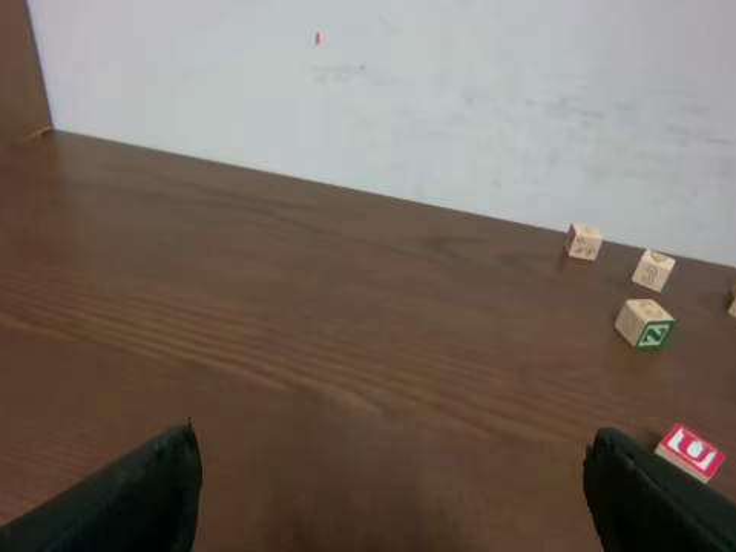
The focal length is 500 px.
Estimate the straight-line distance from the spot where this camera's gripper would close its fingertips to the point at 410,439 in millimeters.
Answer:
224

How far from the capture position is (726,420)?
0.349m

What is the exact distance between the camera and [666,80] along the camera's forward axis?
0.482 metres

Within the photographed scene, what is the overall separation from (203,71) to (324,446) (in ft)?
1.551

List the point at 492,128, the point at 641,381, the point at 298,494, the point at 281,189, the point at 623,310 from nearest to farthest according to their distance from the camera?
the point at 298,494, the point at 641,381, the point at 623,310, the point at 492,128, the point at 281,189

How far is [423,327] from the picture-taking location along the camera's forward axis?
404mm

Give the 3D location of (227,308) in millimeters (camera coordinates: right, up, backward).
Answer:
(-109, -26, -397)

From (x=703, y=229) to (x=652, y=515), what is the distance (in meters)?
0.595

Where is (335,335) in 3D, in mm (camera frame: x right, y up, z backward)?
(-25, -45, -385)

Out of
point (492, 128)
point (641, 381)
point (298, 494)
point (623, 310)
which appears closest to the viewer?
point (298, 494)

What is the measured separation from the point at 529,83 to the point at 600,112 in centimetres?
8.1

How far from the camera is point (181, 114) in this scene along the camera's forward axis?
0.620 m

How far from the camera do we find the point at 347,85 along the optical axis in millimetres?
555

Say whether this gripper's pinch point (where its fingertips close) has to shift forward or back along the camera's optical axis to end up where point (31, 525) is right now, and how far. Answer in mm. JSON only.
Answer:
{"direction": "back", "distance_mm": 35}

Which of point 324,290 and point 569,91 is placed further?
point 569,91

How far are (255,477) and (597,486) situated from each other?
225 mm

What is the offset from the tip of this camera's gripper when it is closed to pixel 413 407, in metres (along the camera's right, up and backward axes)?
(0.026, -0.053, -0.235)

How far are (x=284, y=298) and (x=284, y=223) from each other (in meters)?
0.137

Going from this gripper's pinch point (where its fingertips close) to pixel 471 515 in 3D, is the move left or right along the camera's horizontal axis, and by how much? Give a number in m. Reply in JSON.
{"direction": "right", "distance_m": 0.052}

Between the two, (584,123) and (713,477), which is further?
(584,123)

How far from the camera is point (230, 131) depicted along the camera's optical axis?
616 mm

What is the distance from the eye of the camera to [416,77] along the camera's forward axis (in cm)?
53.5

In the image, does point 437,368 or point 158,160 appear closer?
point 437,368

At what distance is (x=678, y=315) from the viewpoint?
1.521 feet

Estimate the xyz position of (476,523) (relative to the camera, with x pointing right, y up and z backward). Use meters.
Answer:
(0.058, -0.133, -0.264)

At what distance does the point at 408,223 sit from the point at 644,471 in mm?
500

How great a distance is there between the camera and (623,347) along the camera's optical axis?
1.349ft
